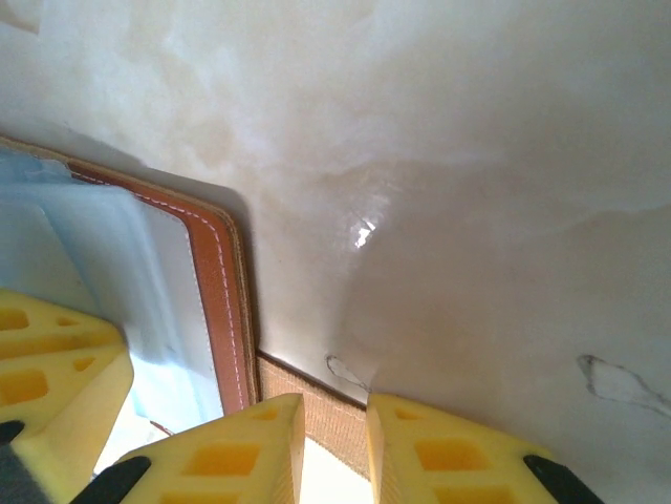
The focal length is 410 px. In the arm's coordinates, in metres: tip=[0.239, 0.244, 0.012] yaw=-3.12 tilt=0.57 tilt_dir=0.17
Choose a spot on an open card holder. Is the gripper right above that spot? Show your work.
Open card holder: pixel (215, 305)
Going straight down, the gripper lands at: (347, 400)
Gap right in the picture ≈ -0.034 m
Gap up in the picture ≈ 0.019 m
Picture right, in the arm's axes = (cos(yaw), sin(yaw)) = (cos(-3.12), sin(-3.12)) = (-1.000, -0.022)
Picture up, in the arm's axes = (-sin(yaw), cos(yaw)) = (0.022, -1.000)
Move = gap right × picture right + gap up × picture up = -0.034 × (-1.000, -0.022) + 0.019 × (0.022, -1.000) = (0.034, -0.018) m
Goal = tip + move = (0.239, 0.244) + (0.034, -0.018) = (0.273, 0.226) m
Distance to move = √(0.034² + (-0.018)²) = 0.038 m
Lined up (within 0.02 m)? 0.038 ≥ 0.02, so no
